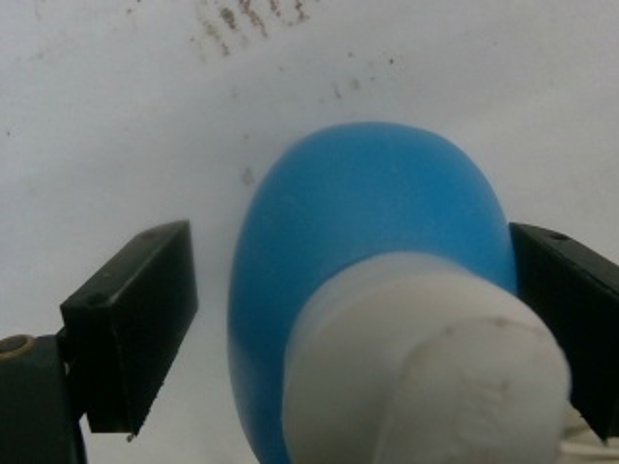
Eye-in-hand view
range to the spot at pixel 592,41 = 22.6 centimeters
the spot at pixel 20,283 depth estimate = 22.7 centimeters
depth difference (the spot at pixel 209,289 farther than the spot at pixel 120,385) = 15.9 centimeters
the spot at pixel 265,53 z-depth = 21.6 centimeters
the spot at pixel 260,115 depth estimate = 22.1 centimeters
